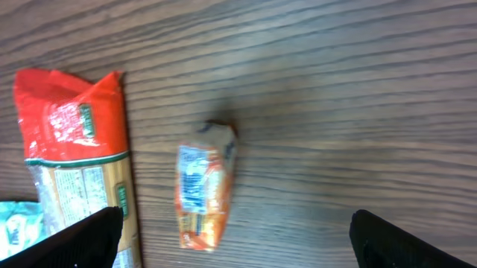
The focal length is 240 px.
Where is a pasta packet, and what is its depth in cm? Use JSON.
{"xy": [71, 119], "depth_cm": 16.9}
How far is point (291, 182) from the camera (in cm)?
18.9
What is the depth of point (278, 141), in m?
0.184
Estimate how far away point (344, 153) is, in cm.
17.8
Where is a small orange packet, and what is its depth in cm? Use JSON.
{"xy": [207, 151], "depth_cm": 14.0}
